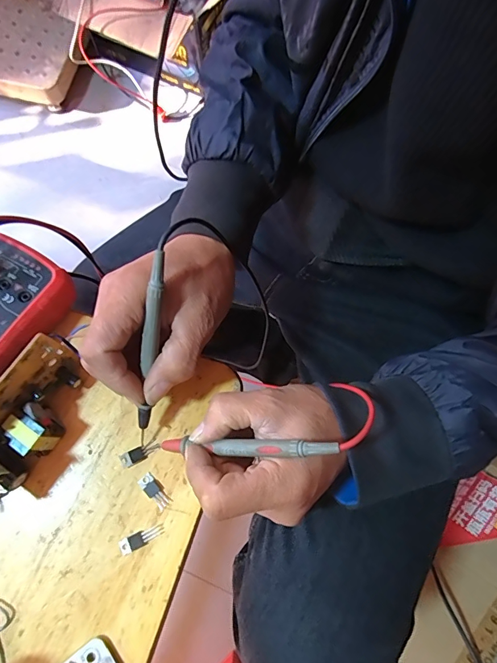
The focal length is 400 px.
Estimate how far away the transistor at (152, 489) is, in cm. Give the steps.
Opposite edges: (142, 477), (168, 504)
Actual span ≈ 2.8 cm
Apparent span = √((168 - 142)² + (504 - 477)²) = 37 px
Distance from the camera = focal length × actual span / apparent span = 400 × 2.8 / 37 = 30.3 cm
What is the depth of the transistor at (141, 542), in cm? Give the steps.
Opposite edges: (119, 549), (163, 528)
Actual span ≈ 3.4 cm
Apparent span = √((163 - 119)² + (549 - 528)²) = 49 px
Distance from the camera = focal length × actual span / apparent span = 400 × 3.4 / 49 = 27.8 cm
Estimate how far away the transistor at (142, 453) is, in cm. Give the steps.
Opposite edges: (121, 463), (160, 444)
Actual span ≈ 3.2 cm
Apparent span = √((160 - 121)² + (463 - 444)²) = 43 px
Distance from the camera = focal length × actual span / apparent span = 400 × 3.2 / 43 = 29.8 cm
